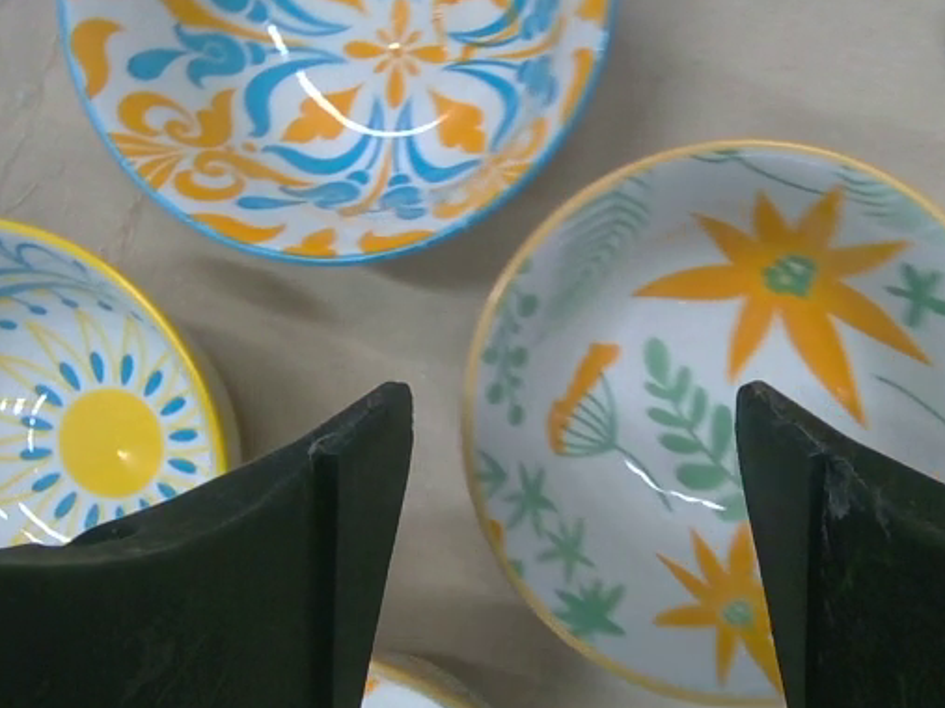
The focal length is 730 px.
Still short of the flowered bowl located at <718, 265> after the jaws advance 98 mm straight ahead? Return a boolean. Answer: false
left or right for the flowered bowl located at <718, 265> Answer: right
